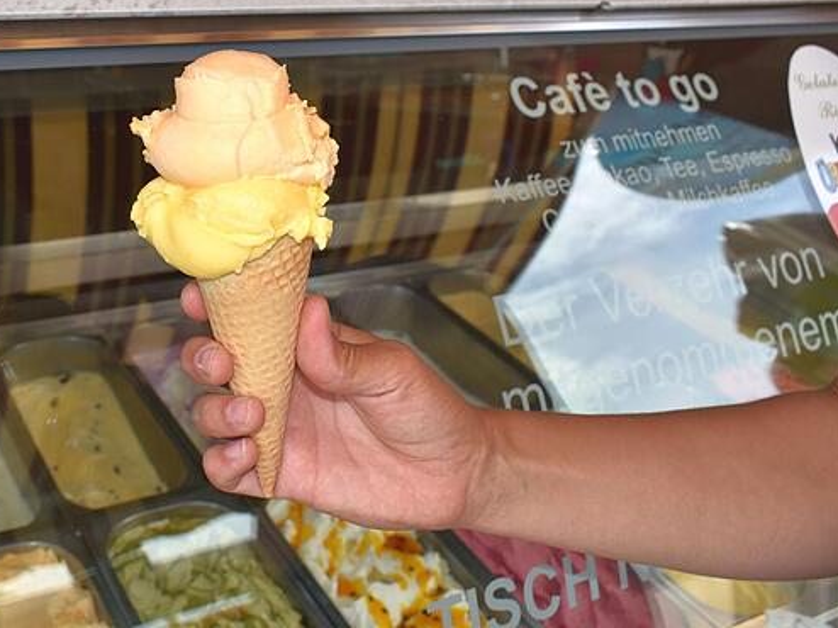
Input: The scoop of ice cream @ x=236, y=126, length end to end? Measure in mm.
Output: 69 mm
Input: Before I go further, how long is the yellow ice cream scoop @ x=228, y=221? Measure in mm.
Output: 66 mm
